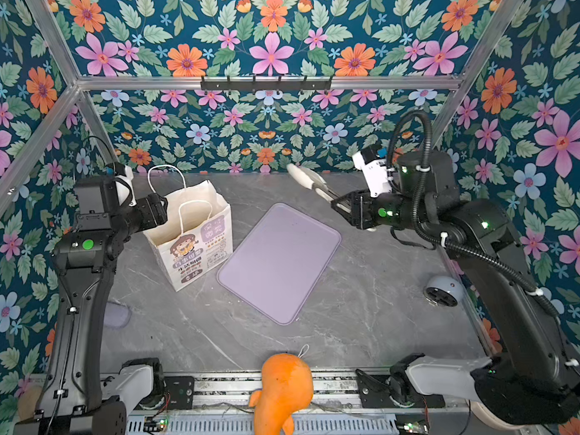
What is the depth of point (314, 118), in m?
1.078
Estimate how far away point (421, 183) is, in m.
0.448
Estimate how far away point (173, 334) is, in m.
0.858
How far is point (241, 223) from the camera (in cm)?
108.7
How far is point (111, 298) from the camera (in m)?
0.917
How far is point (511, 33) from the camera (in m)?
0.803
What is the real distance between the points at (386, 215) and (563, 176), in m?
0.486
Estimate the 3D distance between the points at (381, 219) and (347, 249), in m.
0.509
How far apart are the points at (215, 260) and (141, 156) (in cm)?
54.3
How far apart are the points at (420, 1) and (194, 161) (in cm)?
86.3
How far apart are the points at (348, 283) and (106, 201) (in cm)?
74.1
